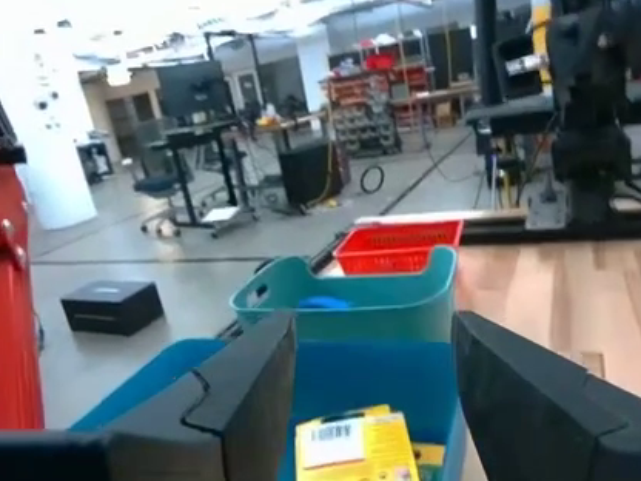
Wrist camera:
What is the depth value of the spot at (x=39, y=94)?
A: 4.52 m
B: 10.40 m
C: 6.86 m
D: 2.98 m
Answer: A
How far do you reckon the crayon box seen at (x=355, y=461) is from the spot at (x=164, y=184)?
A: 5.94 m
B: 3.97 m
Answer: B
In the actual world, the spot at (x=39, y=94) is how far from the spot at (x=572, y=134)?
A: 4.99 m
B: 8.59 m
Answer: A
In this picture, how far from the camera is the crayon box seen at (x=355, y=461)?
A: 0.30 m
B: 0.18 m
Answer: A
Estimate the camera's range to the spot at (x=164, y=184).
A: 1.33 m
B: 2.31 m
C: 4.01 m
D: 6.97 m
Answer: C
